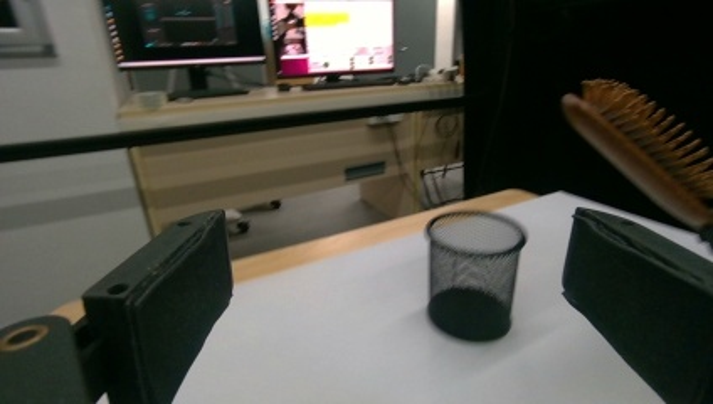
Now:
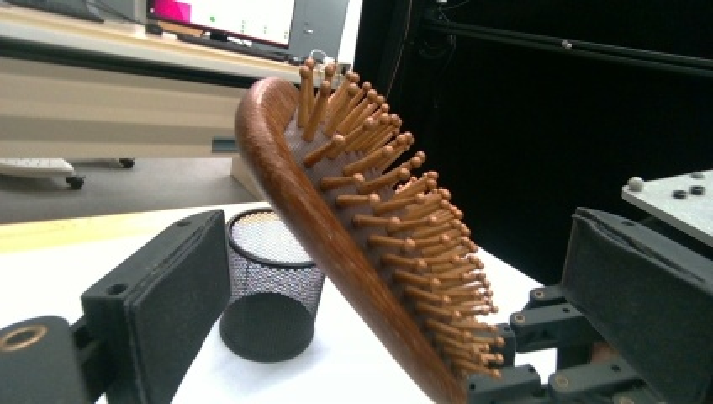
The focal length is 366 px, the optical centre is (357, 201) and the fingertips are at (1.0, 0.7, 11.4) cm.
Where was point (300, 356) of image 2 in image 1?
[504, 338]
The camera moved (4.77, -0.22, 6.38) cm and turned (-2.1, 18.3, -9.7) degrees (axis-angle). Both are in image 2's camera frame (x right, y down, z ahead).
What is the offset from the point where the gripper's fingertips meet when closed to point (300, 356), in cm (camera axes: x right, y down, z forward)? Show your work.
Match in image 1: (504, 338)
Lens distortion: small
With the camera's turn undone = (504, 338) rotated by (2.1, -18.3, 9.7) degrees = (358, 327)
Shift in x = 358 - 300 = 58 px
Pixels from centre = 358 - 357 = 1 px
Depth = (focal length · move right - pixels from centre · move ahead) / shift = (366 · 4.77 - 1 · 6.38) / 58 = (1745.82 - 6.38) / 58 = 1739.44 / 58 = 30.0 cm
Right of the camera = (x - centre x) · depth / focal length = (300 - 357) · 30.0 / 366 = -4.7 cm
Down from the camera = (y - centre y) · depth / focal length = (356 - 201) · 30.0 / 366 = 12.7 cm
From the fingertips = (right, down, depth) - fingertips = (-4.7, 12.7, 30.0) - (1.0, 0.7, 11.4) = (-5.7, 12.0, 18.6) cm
Is that point where the fingertips would close? no
